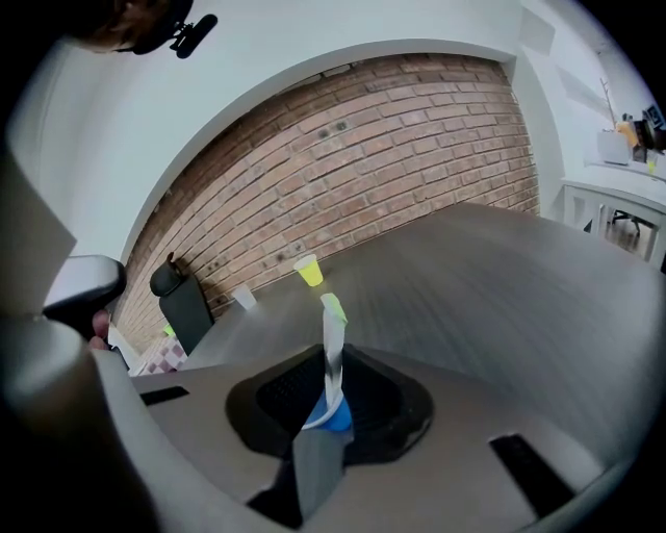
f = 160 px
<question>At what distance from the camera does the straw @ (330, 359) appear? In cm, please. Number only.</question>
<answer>9.9</answer>
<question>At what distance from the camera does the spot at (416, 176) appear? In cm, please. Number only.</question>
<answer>49.3</answer>
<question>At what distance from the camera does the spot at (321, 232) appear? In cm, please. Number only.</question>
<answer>59.5</answer>
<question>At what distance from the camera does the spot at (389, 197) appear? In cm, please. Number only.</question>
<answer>53.1</answer>
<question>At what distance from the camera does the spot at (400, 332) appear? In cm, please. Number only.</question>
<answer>20.6</answer>
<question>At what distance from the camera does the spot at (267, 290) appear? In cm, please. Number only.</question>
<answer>60.5</answer>
